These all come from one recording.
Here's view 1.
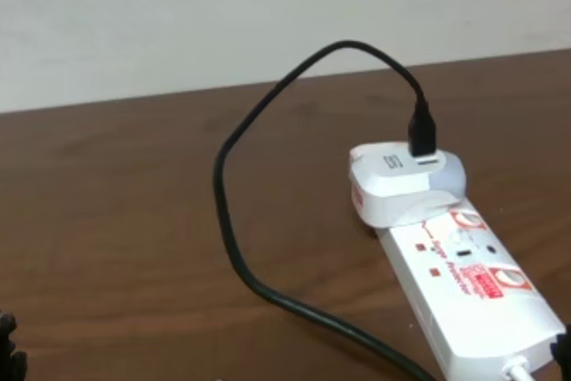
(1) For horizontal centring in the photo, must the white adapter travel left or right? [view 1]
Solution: left
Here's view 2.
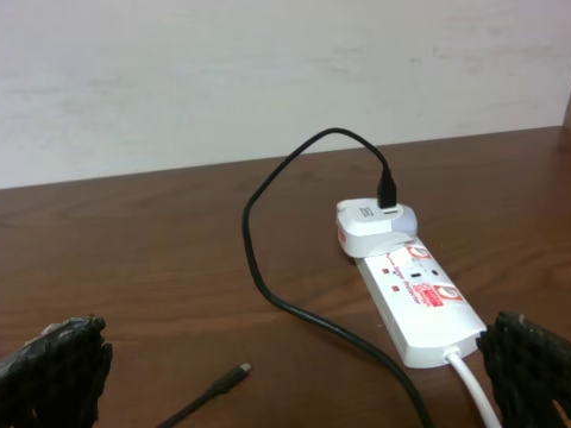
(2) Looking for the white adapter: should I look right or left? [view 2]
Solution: right
